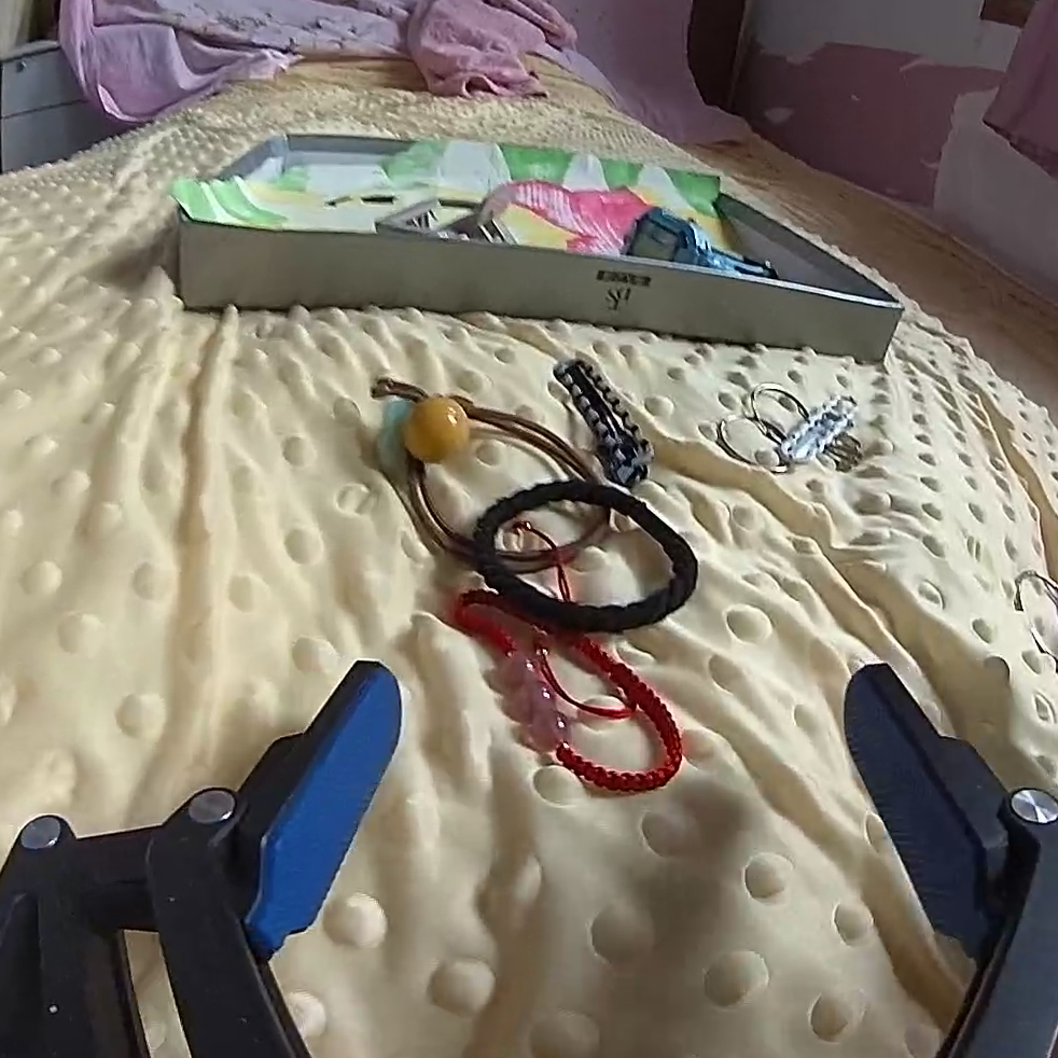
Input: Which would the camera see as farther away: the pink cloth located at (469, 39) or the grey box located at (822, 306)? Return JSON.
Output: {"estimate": "pink cloth"}
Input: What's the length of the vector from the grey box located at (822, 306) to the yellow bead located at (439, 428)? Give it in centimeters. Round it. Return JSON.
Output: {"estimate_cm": 21}
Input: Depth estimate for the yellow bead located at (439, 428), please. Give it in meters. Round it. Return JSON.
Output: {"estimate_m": 0.17}
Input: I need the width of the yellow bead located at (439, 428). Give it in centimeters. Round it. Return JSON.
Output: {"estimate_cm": 2}
